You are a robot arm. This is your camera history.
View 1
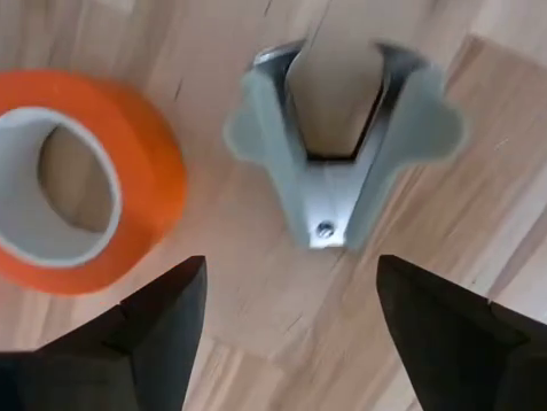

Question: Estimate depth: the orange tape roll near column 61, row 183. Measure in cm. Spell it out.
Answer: twelve centimetres

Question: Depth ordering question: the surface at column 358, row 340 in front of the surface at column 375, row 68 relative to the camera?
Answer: no

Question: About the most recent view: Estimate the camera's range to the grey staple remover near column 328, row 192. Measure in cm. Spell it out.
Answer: ten centimetres

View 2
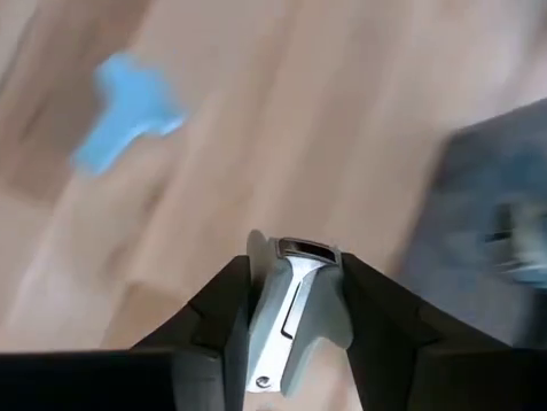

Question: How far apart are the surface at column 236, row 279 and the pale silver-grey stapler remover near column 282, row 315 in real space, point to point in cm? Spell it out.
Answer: two centimetres

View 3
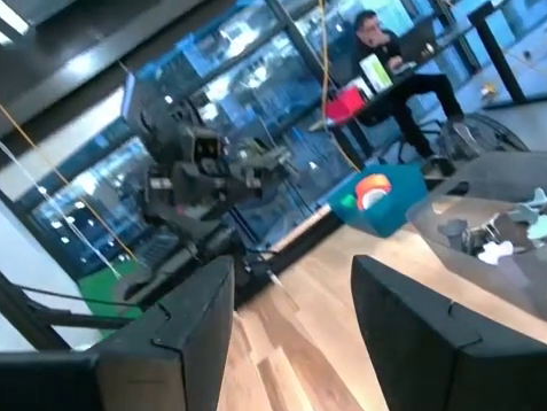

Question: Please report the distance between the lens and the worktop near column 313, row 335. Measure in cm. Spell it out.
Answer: fifty-two centimetres

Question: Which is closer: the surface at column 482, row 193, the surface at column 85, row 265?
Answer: the surface at column 482, row 193

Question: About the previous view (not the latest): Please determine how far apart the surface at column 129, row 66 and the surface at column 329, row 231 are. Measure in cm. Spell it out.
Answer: fourteen centimetres

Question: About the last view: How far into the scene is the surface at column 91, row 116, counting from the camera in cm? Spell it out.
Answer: three hundred forty-one centimetres

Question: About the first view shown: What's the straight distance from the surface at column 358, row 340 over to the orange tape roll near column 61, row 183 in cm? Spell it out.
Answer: eleven centimetres

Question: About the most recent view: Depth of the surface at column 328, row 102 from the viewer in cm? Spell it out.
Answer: two hundred sixty-one centimetres

